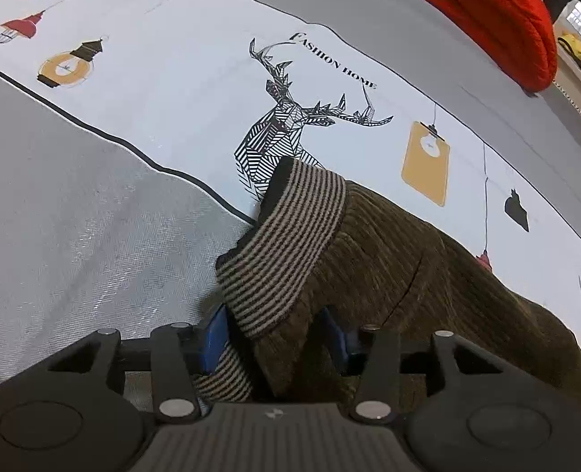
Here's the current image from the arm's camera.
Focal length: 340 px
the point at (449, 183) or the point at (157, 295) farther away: The point at (449, 183)
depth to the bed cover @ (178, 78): 10.9 in
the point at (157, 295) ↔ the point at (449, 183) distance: 12.5 in
